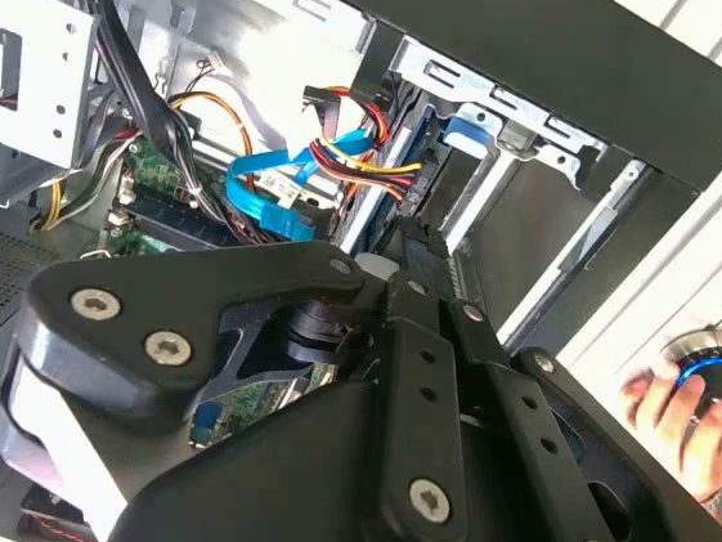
How much distance separates the camera from pixel (x=34, y=44) (centimeters)? Leave out the unit.
=> 18.1
What's the range from the camera to pixel (x=408, y=478) (centimeters)? Leave out the unit.
=> 6.4
Which is closest to the camera between pixel (x=342, y=395) and pixel (x=120, y=156)?
=> pixel (x=342, y=395)
